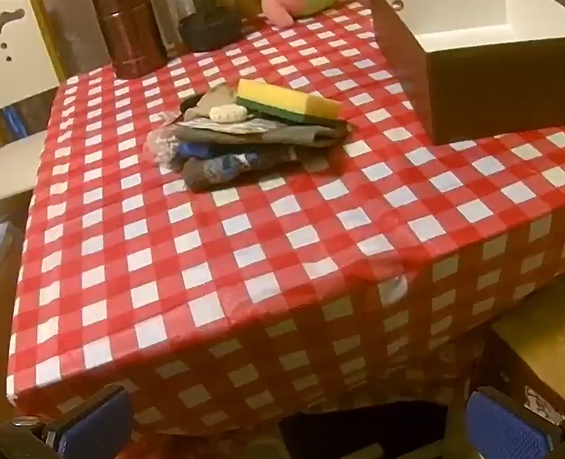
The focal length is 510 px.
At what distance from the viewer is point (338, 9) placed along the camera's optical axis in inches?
38.55

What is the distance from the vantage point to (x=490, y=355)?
0.633 m

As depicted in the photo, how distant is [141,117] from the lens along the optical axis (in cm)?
79.4

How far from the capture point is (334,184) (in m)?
0.554

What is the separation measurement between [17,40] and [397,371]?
157.7cm

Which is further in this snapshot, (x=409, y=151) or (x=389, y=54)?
(x=389, y=54)

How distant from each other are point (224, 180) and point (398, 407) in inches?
27.06

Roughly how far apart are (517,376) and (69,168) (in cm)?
68.5

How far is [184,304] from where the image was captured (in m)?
0.459

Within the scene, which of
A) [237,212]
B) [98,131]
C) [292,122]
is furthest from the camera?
[98,131]

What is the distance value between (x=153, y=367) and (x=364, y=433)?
26.91 inches

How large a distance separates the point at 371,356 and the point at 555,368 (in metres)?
0.229

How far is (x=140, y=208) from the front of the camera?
59.9 cm

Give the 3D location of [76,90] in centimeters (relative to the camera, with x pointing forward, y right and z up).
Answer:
(95.8, -41.4, 28.4)

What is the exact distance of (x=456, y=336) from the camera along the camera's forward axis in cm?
58.3

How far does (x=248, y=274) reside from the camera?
0.475 m

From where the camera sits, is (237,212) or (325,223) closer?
(325,223)

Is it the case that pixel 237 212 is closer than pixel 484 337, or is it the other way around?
pixel 237 212

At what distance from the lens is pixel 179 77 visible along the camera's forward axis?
34.97 inches

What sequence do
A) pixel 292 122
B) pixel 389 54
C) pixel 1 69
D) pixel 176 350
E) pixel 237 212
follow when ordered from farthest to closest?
1. pixel 1 69
2. pixel 389 54
3. pixel 292 122
4. pixel 237 212
5. pixel 176 350

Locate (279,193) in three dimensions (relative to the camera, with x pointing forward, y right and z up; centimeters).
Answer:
(56.4, -0.4, 4.0)

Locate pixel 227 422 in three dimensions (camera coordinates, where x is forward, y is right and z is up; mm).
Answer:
(554, -63, -217)

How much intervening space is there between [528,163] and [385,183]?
160mm
